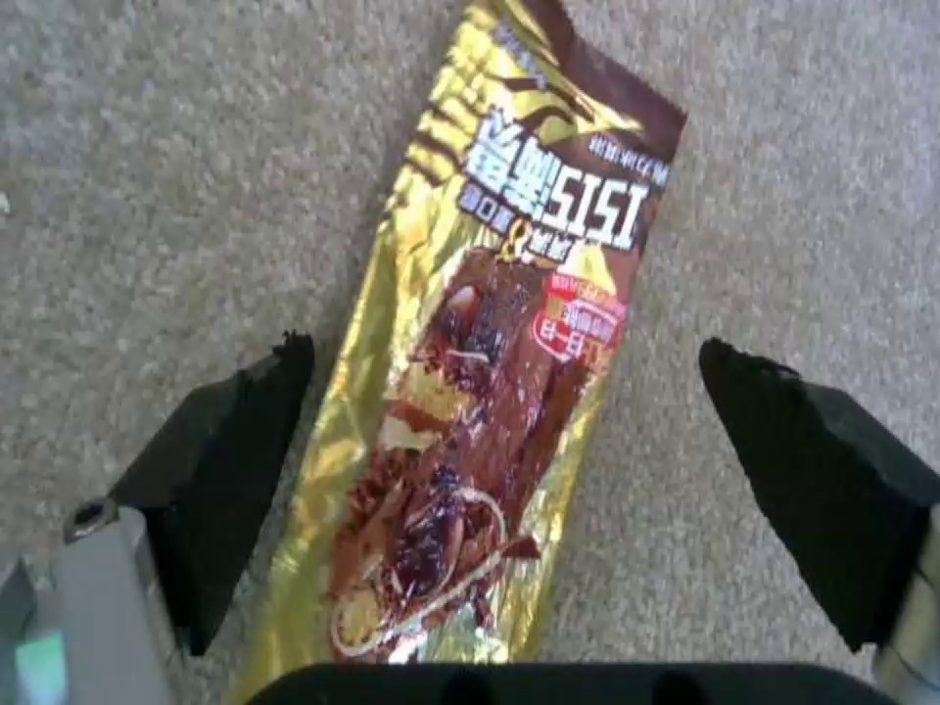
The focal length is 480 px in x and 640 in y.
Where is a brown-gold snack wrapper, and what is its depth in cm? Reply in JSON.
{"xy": [416, 556], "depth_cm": 11.6}
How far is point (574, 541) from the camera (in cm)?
14.2
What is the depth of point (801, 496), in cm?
9.0
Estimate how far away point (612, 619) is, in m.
0.14
